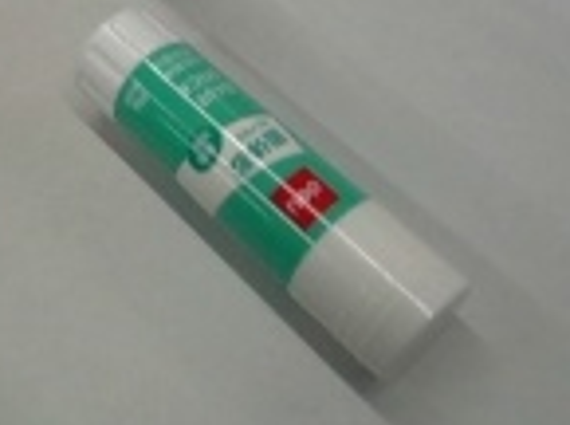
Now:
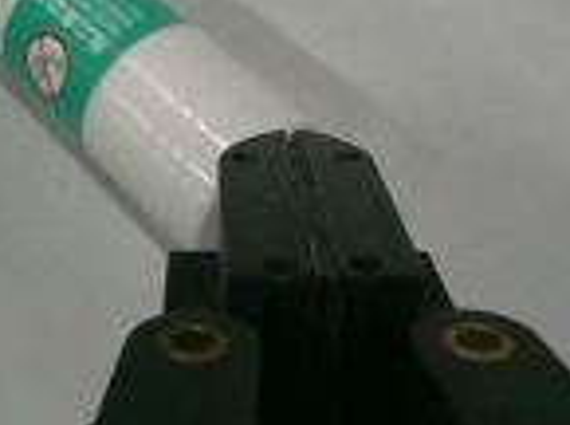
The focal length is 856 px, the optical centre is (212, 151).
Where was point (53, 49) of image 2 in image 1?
moved
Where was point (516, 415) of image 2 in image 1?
on the gripper
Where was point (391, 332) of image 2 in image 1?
on the gripper
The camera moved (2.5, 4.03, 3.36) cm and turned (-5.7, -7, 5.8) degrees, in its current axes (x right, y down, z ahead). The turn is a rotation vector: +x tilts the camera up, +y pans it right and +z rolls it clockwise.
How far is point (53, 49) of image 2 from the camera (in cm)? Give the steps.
In image 1: it moved, so can't triangulate
Estimated depth ~ 12.1 cm
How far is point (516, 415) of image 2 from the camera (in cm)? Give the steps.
In image 1: it moves with the camera, so can't triangulate
Estimated depth ~ 5.8 cm
